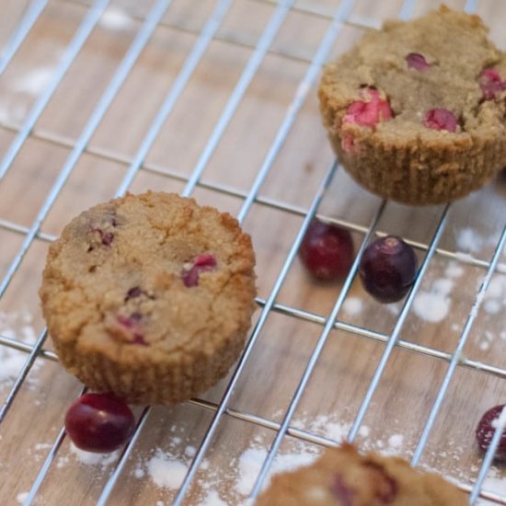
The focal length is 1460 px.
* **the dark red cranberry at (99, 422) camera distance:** 39.5 cm
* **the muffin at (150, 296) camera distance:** 39.4 cm
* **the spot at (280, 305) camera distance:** 42.9 cm
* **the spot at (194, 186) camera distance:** 45.6 cm
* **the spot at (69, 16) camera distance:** 51.5 cm
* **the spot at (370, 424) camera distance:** 41.7 cm
